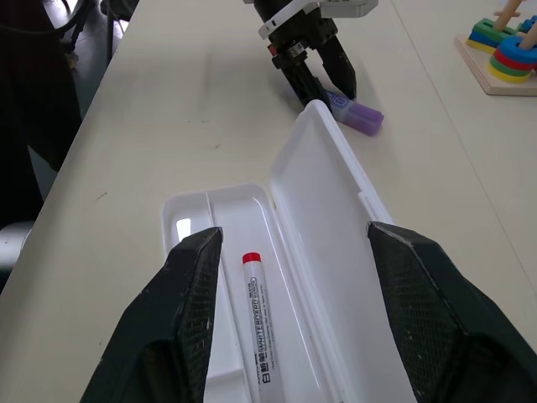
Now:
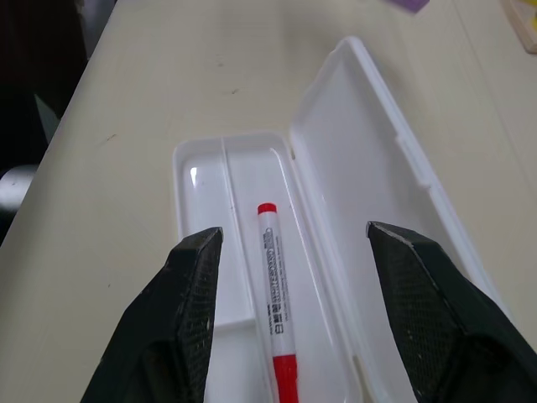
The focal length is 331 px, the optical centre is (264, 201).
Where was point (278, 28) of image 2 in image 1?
[258, 84]
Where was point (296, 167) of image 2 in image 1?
[278, 216]
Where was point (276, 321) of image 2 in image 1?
[263, 371]
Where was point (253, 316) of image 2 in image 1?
[241, 367]
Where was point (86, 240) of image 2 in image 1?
[77, 298]
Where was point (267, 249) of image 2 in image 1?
[252, 298]
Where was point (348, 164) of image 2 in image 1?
[323, 215]
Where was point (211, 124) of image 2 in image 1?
[197, 178]
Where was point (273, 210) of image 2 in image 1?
[258, 259]
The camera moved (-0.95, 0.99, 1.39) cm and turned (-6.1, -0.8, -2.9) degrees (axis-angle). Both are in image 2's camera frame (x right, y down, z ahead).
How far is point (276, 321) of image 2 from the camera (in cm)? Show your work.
Match in image 1: (263, 371)
Lens distortion: small
Without the rotation = (263, 371) rotated by (6.1, 0.8, 2.9) degrees = (260, 328)
Parallax in x = 260 - 276 = -16 px
Pixels from centre = 260 - 264 = -4 px
Depth = (focal length * move right - pixels from centre * move ahead) / parallax = (331 * (-0.95) - (-4) * 1.39) / (-16) = (-314.45 - (-5.56)) / (-16) = -308.89 / (-16) = 19.3 cm
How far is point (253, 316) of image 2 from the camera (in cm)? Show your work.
Match in image 1: (241, 367)
Lens distortion: small
Without the rotation = (241, 367) rotated by (6.1, 0.8, 2.9) degrees = (239, 324)
Parallax in x = 239 - 253 = -14 px
Pixels from centre = 239 - 264 = -25 px
Depth = (focal length * move right - pixels from centre * move ahead) / parallax = (331 * (-0.95) - (-25) * 1.39) / (-14) = (-314.45 - (-34.75)) / (-14) = -279.7 / (-14) = 20.0 cm
